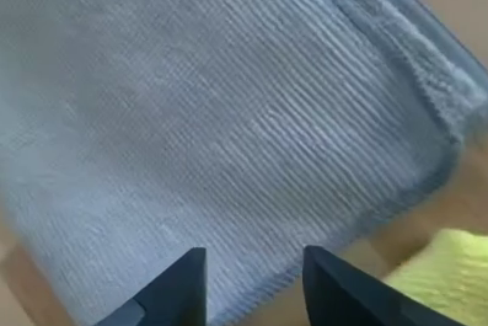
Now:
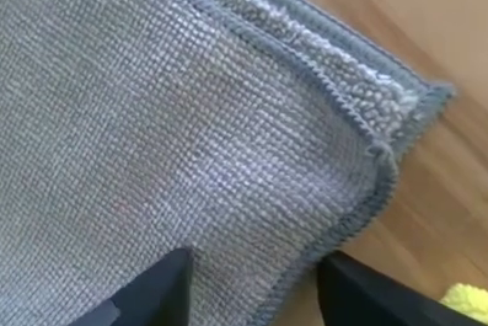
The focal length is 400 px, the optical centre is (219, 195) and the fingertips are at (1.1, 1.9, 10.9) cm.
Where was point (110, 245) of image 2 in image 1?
[174, 173]
